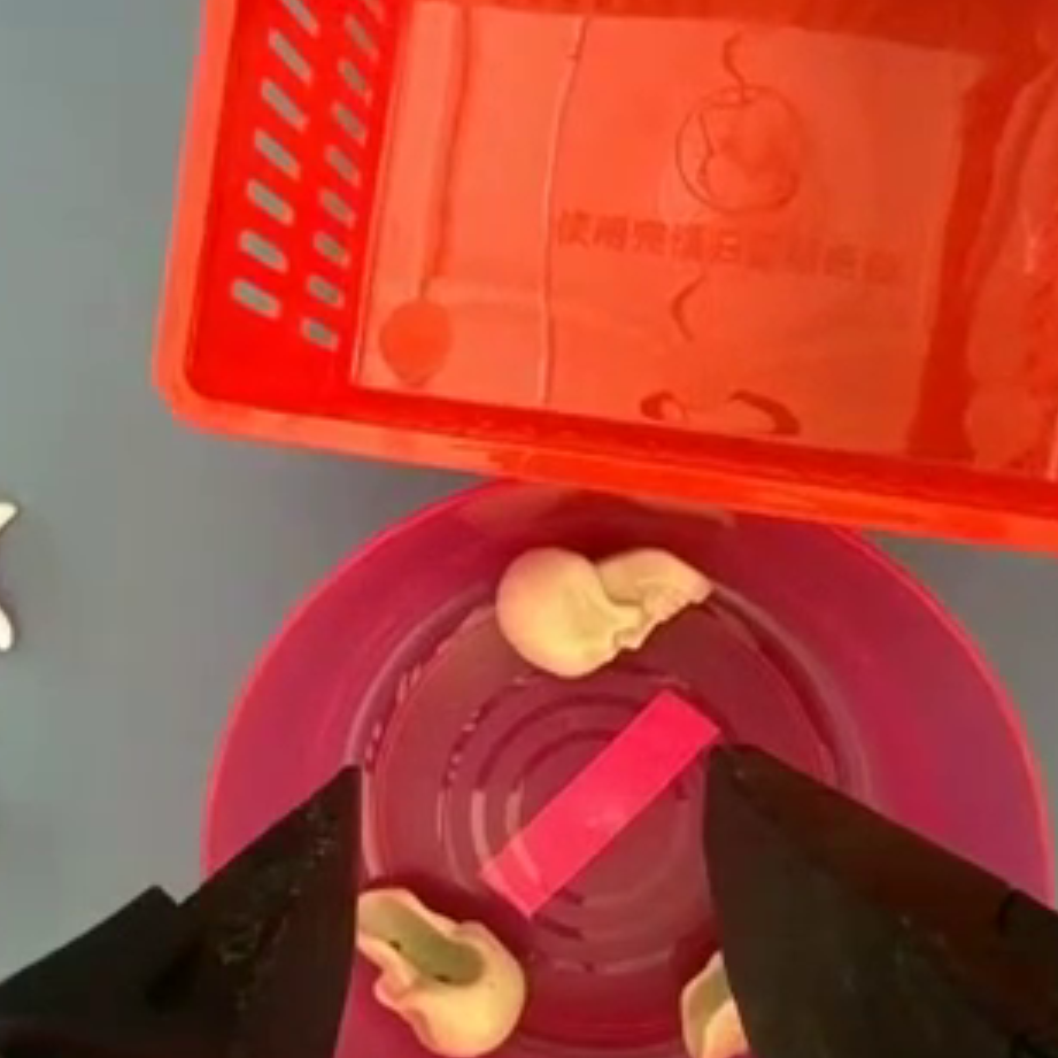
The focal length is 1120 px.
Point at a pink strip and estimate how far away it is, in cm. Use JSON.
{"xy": [673, 732], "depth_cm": 19.5}
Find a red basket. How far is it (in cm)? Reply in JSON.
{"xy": [932, 253], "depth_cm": 18.6}
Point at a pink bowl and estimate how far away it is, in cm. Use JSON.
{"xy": [825, 663], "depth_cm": 18.7}
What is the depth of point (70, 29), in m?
0.205
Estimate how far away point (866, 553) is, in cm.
14.7
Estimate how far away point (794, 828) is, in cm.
8.3
